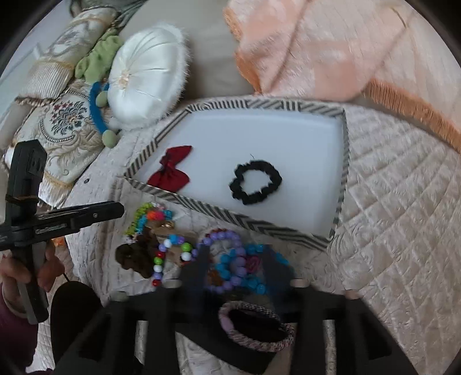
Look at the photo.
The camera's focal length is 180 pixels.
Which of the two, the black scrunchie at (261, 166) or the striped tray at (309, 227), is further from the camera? The black scrunchie.
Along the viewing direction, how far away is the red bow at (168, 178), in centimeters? 25.9 centimeters.
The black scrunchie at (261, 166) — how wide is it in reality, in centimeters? 6.3 centimeters.
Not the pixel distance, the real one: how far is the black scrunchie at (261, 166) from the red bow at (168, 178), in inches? 5.5 inches.
